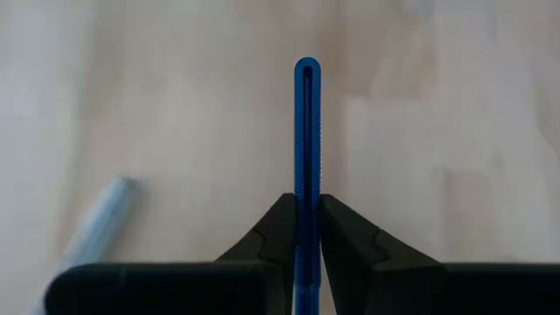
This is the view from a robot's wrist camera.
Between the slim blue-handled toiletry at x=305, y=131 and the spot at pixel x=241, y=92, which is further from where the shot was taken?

The spot at pixel x=241, y=92 lies farther out.

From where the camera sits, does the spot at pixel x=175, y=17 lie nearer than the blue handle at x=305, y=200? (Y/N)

N

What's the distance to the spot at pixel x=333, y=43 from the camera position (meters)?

About 0.147 m.

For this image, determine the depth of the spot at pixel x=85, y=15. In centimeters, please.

15.9 cm.

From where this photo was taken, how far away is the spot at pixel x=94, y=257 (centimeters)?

Roughly 12.7 cm from the viewpoint.

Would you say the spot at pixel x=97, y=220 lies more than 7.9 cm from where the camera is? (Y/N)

Y

